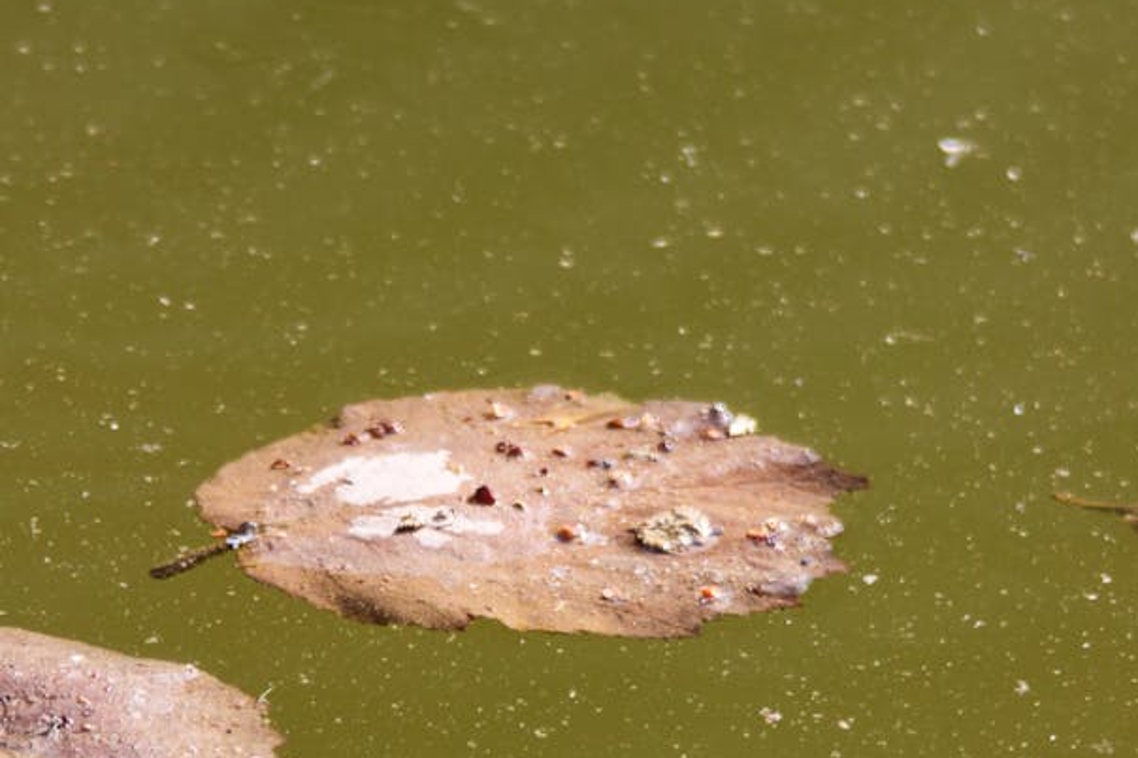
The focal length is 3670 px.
Prompt: Please tell me the depth of the plant debris seen at (536, 513) as seen from the camera. Give it in cm.
Response: 37.4 centimeters.

